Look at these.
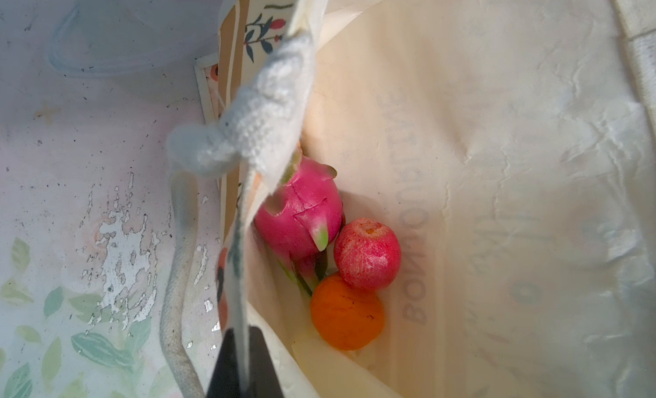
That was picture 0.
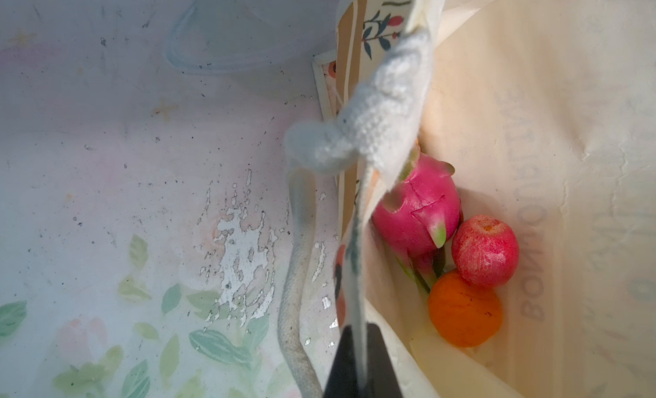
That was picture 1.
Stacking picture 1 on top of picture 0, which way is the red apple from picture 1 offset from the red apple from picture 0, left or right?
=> Right.
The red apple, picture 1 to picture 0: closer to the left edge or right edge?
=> Left edge.
